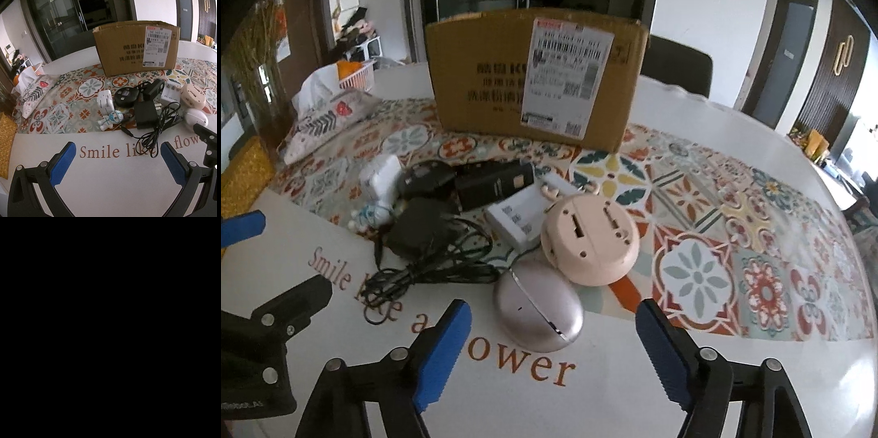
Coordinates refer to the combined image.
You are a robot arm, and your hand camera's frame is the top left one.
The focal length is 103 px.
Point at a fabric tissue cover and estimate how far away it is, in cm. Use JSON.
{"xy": [34, 93], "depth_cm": 28.7}
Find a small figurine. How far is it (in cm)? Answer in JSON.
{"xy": [112, 119], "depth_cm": 19.7}
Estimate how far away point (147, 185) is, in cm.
14.0
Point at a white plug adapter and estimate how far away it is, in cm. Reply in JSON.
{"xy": [105, 101], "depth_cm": 19.8}
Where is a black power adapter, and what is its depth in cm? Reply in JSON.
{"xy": [145, 115], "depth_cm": 18.5}
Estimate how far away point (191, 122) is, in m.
0.163
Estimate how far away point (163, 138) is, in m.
0.182
